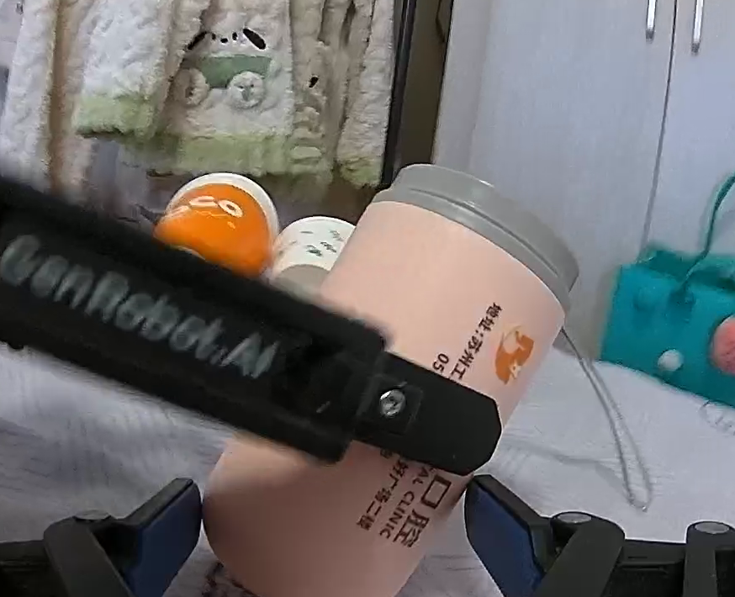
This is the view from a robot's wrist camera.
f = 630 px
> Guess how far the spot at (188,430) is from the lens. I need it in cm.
24.7 cm
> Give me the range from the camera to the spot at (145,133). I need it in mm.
669 mm
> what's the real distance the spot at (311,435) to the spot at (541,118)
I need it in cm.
91.6 cm
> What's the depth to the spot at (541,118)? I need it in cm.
90.3 cm
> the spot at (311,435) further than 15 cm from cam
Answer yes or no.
no
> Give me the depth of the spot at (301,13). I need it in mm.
805 mm
